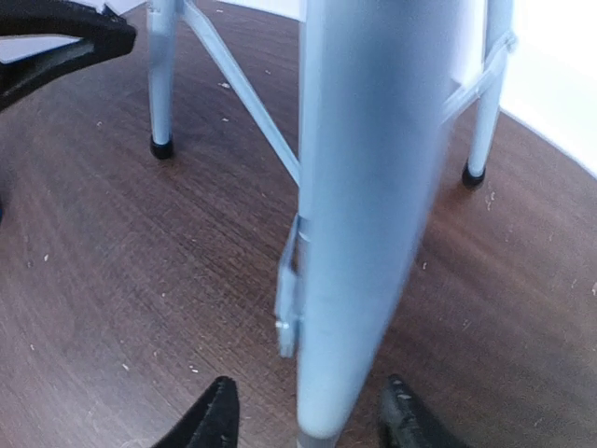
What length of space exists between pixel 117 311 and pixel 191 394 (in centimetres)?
7.7

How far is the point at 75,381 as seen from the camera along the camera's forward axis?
158 millimetres

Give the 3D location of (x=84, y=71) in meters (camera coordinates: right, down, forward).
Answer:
(-0.303, -0.209, 0.331)

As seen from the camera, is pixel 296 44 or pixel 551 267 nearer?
pixel 551 267

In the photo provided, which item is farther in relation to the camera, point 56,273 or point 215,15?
point 215,15

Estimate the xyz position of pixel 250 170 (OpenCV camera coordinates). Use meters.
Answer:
(-0.041, -0.041, 0.245)

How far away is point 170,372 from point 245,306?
2.58 inches

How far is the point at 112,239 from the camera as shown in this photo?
0.212 metres

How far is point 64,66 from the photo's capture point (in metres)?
0.093

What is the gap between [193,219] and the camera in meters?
0.222

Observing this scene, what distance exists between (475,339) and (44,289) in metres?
0.322

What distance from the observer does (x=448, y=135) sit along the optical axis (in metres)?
0.275

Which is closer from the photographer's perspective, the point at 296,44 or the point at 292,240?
the point at 292,240

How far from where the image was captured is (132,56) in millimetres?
342

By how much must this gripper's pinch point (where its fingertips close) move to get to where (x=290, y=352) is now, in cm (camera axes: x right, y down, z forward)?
(-0.9, 2.2, 8.3)

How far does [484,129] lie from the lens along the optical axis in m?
0.170

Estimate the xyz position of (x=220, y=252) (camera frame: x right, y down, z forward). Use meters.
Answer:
(-0.056, 0.021, 0.211)

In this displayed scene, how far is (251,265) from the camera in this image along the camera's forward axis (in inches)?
8.15

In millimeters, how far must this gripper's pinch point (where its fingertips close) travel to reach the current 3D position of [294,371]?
89

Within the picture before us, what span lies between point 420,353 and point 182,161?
0.232 metres

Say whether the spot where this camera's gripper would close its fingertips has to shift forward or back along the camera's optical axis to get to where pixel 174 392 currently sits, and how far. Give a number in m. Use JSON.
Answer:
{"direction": "forward", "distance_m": 0.071}

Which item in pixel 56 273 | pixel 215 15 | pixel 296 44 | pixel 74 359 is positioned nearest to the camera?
pixel 74 359

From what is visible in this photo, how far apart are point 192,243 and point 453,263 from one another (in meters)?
0.187

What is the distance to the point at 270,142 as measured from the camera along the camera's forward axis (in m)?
0.252

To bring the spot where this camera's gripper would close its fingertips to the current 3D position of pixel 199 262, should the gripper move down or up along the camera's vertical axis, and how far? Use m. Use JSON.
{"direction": "up", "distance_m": 0.027}

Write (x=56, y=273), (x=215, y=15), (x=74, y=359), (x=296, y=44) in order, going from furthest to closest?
(x=215, y=15) → (x=296, y=44) → (x=56, y=273) → (x=74, y=359)

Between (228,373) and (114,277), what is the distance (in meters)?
0.107
